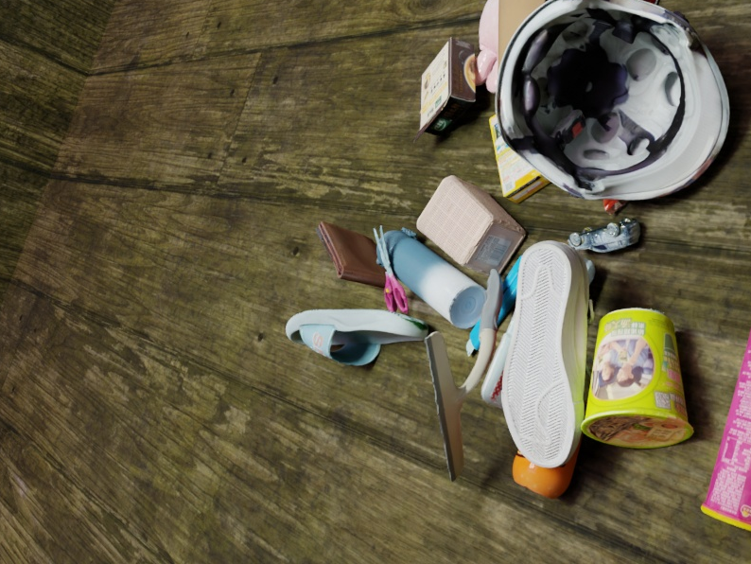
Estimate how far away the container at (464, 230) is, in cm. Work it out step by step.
Opposite edges: (429, 199), (512, 255)
Physical size across the view ≈ 13.5 cm
Size in the image = √((512 − 429)² + (255 − 199)²) = 100 px
Focal length ≈ 870 px
Distance from the camera = focal length × physical size ÷ size in the image = 870 × 13.5 ÷ 100 = 117.5 cm
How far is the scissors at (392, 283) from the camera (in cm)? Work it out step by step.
Opposite edges: (374, 227), (404, 314)
Physical size across the view ≈ 12.9 cm
Size in the image = √((404 − 374)² + (314 − 227)²) = 92 px
Distance from the camera = focal length × physical size ÷ size in the image = 870 × 12.9 ÷ 92 = 122.0 cm
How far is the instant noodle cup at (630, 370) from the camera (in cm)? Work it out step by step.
Opposite edges: (637, 307), (637, 448)
Physical size across the view ≈ 14.7 cm
Size in the image = 448 − 307 = 141 px
Distance from the camera = focal length × physical size ÷ size in the image = 870 × 14.7 ÷ 141 = 90.7 cm
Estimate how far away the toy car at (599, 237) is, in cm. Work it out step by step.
Opposite edges: (568, 244), (641, 225)
Physical size across the view ≈ 8.9 cm
Size in the image = √((641 − 568)² + (244 − 225)²) = 75 px
Distance from the camera = focal length × physical size ÷ size in the image = 870 × 8.9 ÷ 75 = 103.2 cm
